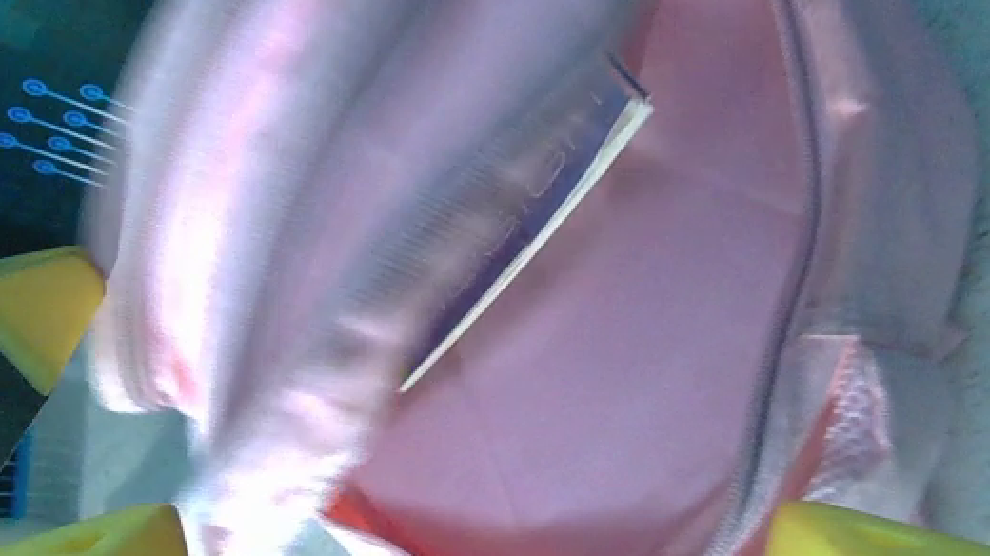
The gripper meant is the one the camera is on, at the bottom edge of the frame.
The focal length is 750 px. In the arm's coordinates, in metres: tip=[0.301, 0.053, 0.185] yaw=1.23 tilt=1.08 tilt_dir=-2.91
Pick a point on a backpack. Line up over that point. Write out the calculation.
Backpack: at (509, 54)
Spot straight below the gripper: (918, 548)
Gap right in the image ≈ -0.021 m
Gap up in the image ≈ 0.103 m
Image right, in the arm's axes = (cos(yaw), sin(yaw)) = (cos(1.23), sin(1.23)) = (0.334, 0.942)
Image up, in the arm's axes = (-sin(yaw), cos(yaw)) = (-0.942, 0.334)
Move = gap right · image right + gap up · image up = -0.021 · (0.334, 0.942) + 0.103 · (-0.942, 0.334) = (-0.104, 0.015) m
Goal = tip + move = (0.301, 0.053) + (-0.104, 0.015) = (0.197, 0.068) m
Length of the move = √((-0.104)² + 0.015²) = 0.105 m
Lined up before moving (within 0.02 m)? 0.105 ≥ 0.02, so no
